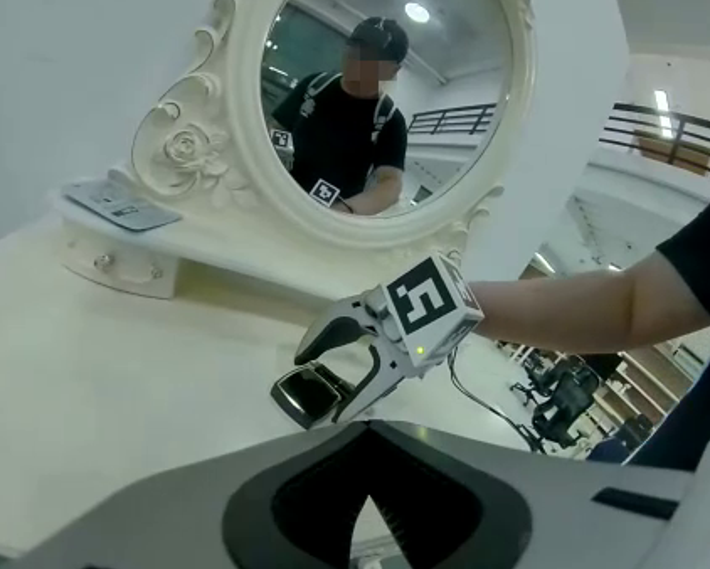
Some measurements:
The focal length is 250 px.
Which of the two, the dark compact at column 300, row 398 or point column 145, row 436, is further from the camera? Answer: the dark compact at column 300, row 398
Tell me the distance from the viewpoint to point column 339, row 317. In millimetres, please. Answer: 288 millimeters
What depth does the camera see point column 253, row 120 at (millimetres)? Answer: 322 millimeters
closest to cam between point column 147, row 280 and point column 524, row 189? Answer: point column 147, row 280
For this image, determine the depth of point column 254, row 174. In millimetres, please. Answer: 359 millimeters
